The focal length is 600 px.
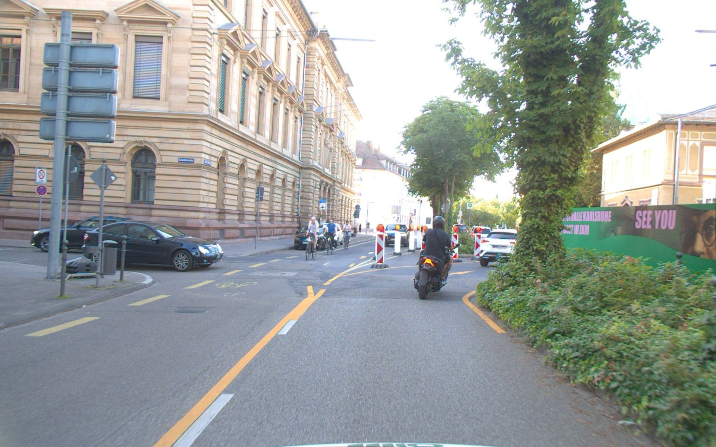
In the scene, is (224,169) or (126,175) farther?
(224,169)

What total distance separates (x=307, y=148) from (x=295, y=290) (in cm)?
3660

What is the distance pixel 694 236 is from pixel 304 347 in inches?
302

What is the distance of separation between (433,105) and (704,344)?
34771 millimetres

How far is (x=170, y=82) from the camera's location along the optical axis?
27.5 meters

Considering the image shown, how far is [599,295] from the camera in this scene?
793 cm

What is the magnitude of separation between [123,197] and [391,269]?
1379 cm

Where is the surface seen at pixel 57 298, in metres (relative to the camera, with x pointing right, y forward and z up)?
(-5.78, 11.36, -1.41)

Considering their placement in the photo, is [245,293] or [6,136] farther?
[6,136]

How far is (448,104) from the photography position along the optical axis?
37.8 meters

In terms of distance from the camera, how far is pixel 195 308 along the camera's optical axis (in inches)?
430

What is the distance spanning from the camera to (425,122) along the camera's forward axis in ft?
125

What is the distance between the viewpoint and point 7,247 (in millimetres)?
24953

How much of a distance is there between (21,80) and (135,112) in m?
5.65

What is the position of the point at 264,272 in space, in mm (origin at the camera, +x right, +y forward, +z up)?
(-2951, 17796, -1492)

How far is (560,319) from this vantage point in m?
7.22

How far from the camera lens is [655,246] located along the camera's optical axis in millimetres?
12087

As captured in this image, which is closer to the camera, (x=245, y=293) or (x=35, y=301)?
(x=35, y=301)

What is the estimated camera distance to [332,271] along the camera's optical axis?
760 inches

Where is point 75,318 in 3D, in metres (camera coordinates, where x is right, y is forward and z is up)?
(-4.69, 9.82, -1.53)

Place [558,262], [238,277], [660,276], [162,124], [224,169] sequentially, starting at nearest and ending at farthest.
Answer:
[660,276] < [558,262] < [238,277] < [162,124] < [224,169]

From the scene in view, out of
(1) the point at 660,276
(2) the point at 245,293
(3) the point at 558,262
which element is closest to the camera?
(1) the point at 660,276

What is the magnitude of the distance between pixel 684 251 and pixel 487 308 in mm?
3441
